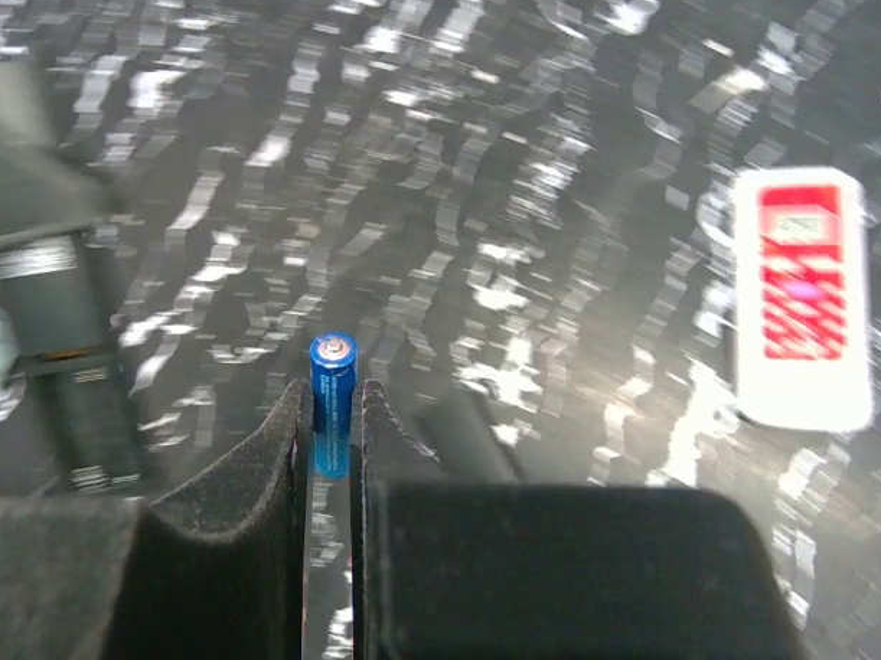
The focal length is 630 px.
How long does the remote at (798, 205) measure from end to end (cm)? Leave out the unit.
14.1
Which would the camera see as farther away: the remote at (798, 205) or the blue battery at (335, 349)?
remote
